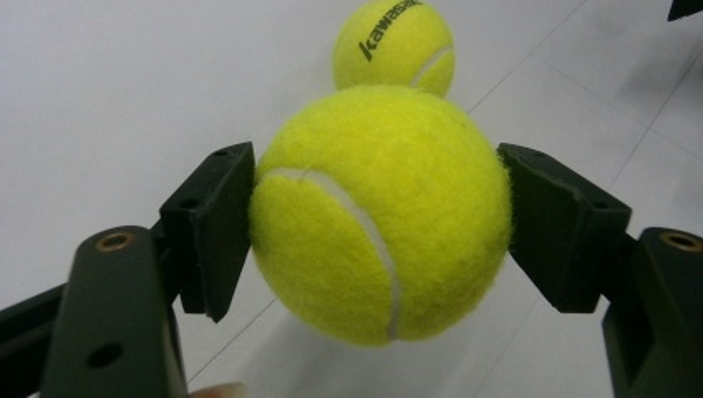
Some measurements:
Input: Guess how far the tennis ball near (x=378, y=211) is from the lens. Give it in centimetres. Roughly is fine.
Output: about 8 centimetres
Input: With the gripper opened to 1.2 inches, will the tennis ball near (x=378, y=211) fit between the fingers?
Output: no
